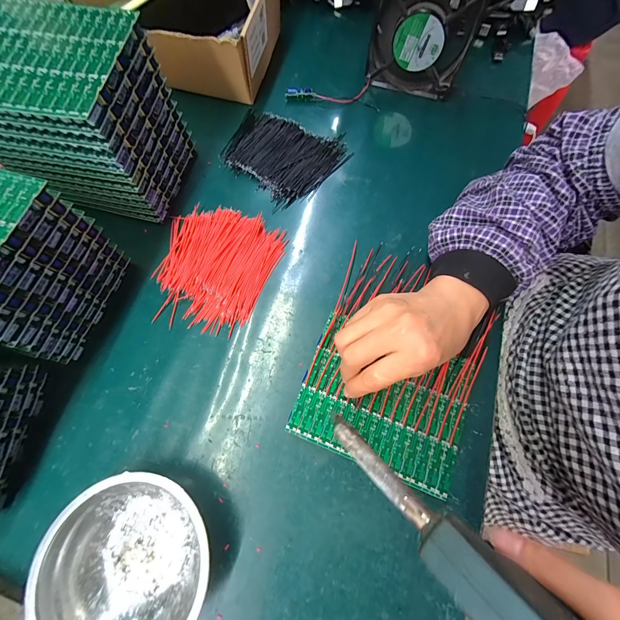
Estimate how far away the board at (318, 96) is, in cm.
40.7
